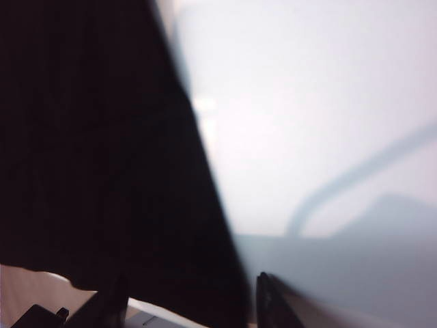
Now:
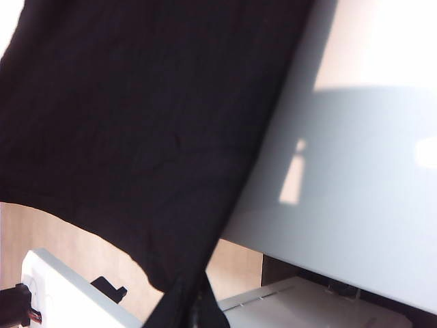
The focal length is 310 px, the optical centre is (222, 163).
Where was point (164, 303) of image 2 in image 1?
on the gripper
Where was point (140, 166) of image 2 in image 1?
out of view
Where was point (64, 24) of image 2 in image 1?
out of view
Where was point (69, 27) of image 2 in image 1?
out of view
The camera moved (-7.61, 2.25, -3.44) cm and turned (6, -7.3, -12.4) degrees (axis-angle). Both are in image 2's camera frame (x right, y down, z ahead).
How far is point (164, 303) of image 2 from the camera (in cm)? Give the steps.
Match in image 1: it moves with the camera, so can't triangulate
Depth: about 8.1 cm
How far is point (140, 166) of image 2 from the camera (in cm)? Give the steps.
Match in image 1: out of view, so can't triangulate
Depth: about 26.3 cm
